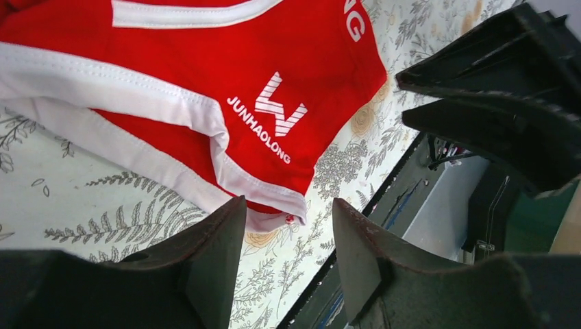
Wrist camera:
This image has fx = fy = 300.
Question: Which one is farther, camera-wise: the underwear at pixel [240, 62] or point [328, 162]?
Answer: Point [328, 162] is farther.

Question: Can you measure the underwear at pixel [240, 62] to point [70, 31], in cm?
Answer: Roughly 8.3cm in a straight line.

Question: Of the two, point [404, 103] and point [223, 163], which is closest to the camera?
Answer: The closer one is point [223, 163].

